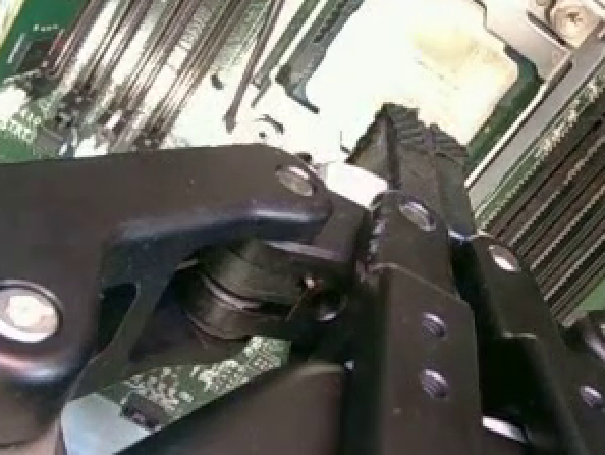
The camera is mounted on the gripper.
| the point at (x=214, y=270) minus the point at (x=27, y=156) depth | -122 mm |
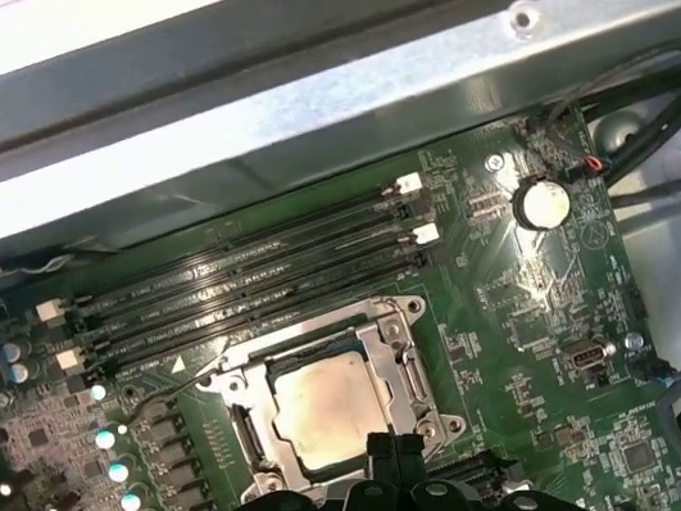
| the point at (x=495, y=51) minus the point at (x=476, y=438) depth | -155 mm |
